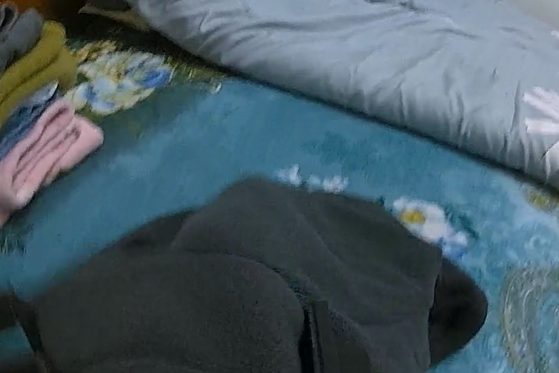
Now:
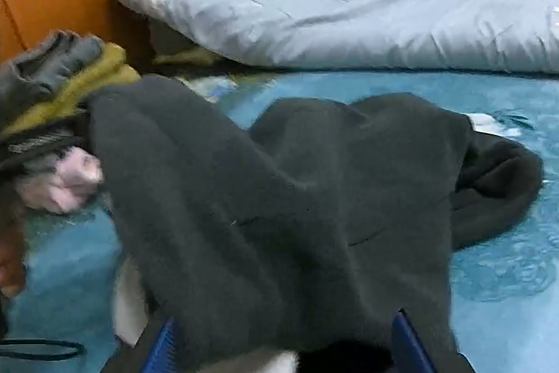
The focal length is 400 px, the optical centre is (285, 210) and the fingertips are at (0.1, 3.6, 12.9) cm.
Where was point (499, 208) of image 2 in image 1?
[446, 337]
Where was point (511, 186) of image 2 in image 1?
[459, 319]
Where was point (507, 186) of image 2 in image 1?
[456, 318]
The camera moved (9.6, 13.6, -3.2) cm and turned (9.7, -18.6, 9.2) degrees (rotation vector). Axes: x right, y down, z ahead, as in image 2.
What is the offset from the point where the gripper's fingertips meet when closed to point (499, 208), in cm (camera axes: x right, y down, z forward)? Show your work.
Same point in image 1: (446, 337)
Lens distortion: too large to triangulate
Depth ~ 26.4 cm
Right of the camera ~ 15.7 cm
Down from the camera ~ -0.1 cm
Offset = (right, down, depth) - fingertips = (15.7, -0.1, 26.4) - (0.1, 3.6, 12.9) = (15.6, -3.7, 13.5) cm
Between the fingers? no
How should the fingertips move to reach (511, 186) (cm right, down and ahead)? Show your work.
Same point in image 1: (459, 319)
Lens distortion: too large to triangulate
Depth ~ 27.6 cm
Right of the camera ~ 17.7 cm
Down from the camera ~ -1.8 cm
Offset = (right, down, depth) - fingertips = (17.7, -1.8, 27.6) - (0.1, 3.6, 12.9) = (17.6, -5.4, 14.7) cm
Between the fingers? no
